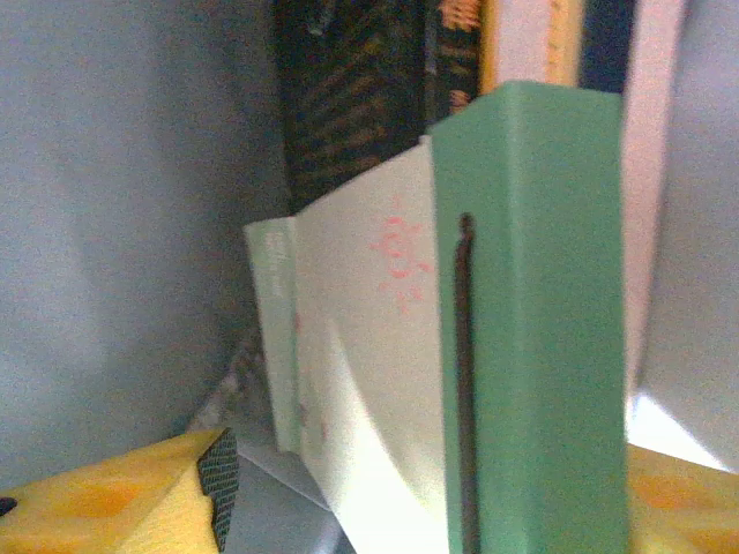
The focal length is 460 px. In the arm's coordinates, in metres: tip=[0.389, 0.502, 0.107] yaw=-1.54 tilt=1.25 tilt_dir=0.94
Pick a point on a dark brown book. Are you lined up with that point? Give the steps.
Dark brown book: at (346, 104)
Where the gripper would land if it went straight down: (407, 447)
Error right in the image ≈ -0.036 m
Error up in the image ≈ 0.098 m
Image right, in the arm's axes = (cos(yaw), sin(yaw)) = (cos(-1.54), sin(-1.54)) = (0.031, -1.000)
Image up, in the arm's axes = (-sin(yaw), cos(yaw)) = (1.000, 0.031)
Move = error right × image right + error up × image up = -0.036 × (0.031, -1.000) + 0.098 × (1.000, 0.031) = (0.097, 0.039) m
New position = tip + move = (0.389, 0.502) + (0.097, 0.039) = (0.486, 0.541) m
Length of the move = √(0.097² + 0.039²) = 0.105 m
Lined up (within 0.02 m)? 0.105 ≥ 0.02, so no
